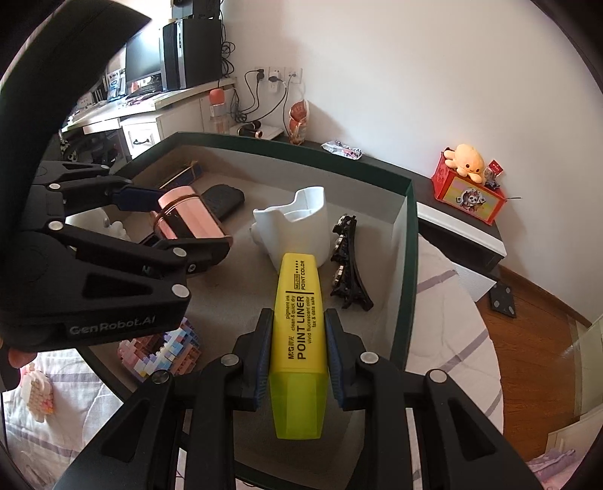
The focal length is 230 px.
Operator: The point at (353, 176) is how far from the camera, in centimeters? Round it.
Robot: About 21 cm
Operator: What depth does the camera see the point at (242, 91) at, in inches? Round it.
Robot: About 38 in
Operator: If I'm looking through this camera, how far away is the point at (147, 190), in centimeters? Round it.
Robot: About 13 cm
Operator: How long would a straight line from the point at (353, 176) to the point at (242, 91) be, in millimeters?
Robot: About 1169 mm
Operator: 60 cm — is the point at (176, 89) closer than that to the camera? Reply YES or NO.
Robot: NO
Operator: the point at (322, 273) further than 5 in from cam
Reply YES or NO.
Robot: YES
